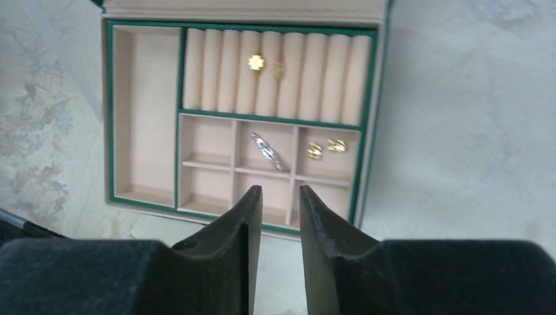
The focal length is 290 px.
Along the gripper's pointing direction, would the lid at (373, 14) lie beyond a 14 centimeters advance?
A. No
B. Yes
A.
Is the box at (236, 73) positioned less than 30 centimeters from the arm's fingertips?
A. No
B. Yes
B.
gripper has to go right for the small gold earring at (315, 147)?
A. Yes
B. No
A.
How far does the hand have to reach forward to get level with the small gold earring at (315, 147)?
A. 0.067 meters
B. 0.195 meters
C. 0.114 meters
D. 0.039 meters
A.
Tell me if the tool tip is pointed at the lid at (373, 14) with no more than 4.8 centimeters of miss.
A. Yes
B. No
B.
